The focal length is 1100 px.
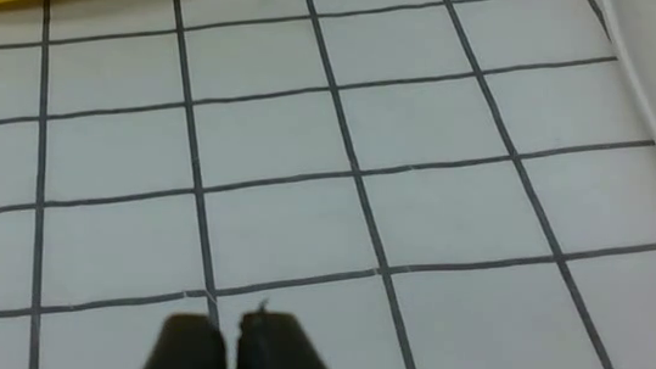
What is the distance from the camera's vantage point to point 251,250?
310mm

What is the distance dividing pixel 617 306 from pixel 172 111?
0.145 m

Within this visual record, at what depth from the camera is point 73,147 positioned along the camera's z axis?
33.8 centimetres

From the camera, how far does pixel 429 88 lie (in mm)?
361

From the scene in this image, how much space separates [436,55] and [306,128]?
0.186 ft

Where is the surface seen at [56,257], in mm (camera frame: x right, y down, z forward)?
(-77, 21, 306)

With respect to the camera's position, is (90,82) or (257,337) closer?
(257,337)

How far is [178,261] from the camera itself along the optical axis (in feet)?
1.007

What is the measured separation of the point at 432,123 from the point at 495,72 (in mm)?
33

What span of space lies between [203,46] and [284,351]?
27.8cm

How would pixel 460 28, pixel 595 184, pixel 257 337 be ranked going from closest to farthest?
1. pixel 257 337
2. pixel 595 184
3. pixel 460 28

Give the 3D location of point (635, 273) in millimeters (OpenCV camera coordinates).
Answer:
(82, 23, 309)

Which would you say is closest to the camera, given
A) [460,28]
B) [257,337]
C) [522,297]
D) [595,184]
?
[257,337]

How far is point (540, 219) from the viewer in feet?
1.056

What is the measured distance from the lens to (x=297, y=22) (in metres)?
0.385

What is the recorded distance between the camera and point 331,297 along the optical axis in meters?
0.300

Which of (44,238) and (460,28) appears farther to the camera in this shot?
(460,28)

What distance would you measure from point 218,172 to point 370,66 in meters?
0.070

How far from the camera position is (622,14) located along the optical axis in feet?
1.179

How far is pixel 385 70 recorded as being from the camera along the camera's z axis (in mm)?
367

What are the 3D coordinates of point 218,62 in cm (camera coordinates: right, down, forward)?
(-3.7, -4.1, 36.8)

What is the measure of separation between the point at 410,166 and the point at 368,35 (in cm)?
6.5
